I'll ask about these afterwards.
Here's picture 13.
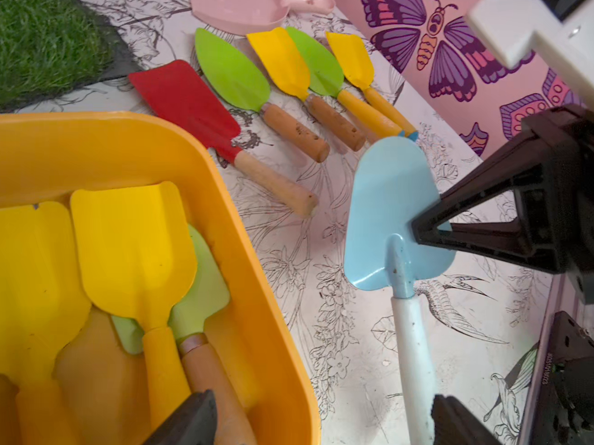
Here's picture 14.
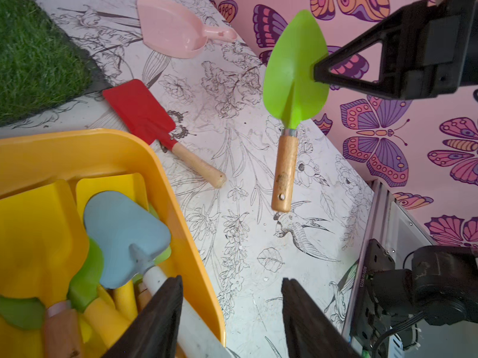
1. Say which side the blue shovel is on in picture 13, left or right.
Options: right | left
right
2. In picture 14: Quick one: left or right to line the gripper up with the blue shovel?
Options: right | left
left
